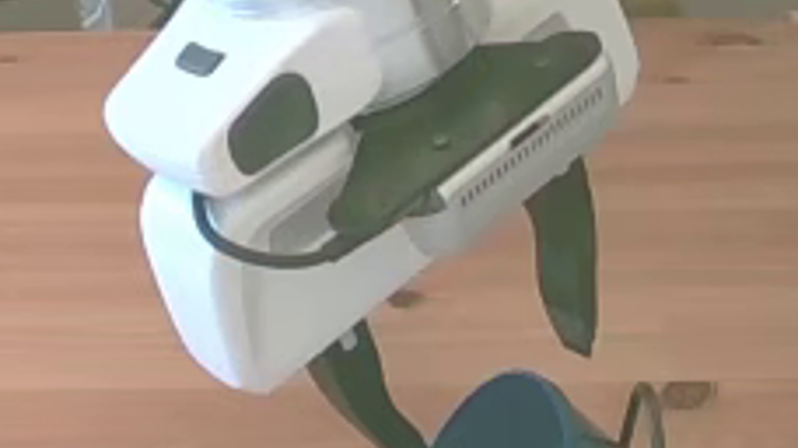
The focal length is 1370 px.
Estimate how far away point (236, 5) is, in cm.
42.1
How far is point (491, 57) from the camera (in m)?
0.476
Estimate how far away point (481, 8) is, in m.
0.441
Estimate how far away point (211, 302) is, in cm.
43.0
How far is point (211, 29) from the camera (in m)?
0.436
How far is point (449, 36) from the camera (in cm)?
42.6
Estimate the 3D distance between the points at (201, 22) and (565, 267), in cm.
18.4
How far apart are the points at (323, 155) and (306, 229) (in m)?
0.030
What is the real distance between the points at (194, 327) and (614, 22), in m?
0.190
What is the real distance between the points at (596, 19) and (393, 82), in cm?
11.1
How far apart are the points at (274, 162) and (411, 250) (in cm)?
7.7
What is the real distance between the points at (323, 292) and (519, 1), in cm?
12.1
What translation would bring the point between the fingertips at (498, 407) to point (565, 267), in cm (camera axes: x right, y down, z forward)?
2.3, -5.7, -1.6
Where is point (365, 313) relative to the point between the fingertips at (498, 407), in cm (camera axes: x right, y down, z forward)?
-5.9, -4.6, -6.4
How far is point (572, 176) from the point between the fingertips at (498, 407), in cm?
9.9
